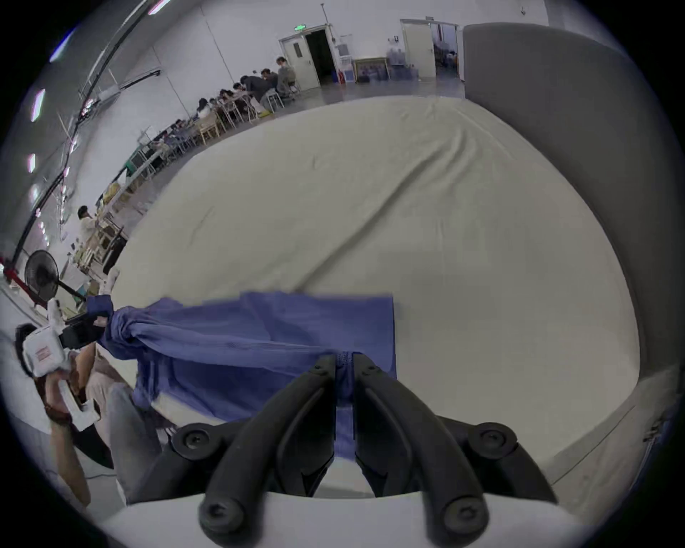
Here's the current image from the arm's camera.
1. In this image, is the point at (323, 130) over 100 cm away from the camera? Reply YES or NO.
NO
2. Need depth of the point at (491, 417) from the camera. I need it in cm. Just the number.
15.8
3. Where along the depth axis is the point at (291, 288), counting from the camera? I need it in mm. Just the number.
309
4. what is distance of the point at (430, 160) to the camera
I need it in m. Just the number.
0.417
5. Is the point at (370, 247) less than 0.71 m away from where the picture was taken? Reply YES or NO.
YES
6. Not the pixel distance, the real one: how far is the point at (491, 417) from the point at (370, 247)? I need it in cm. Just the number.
29.9
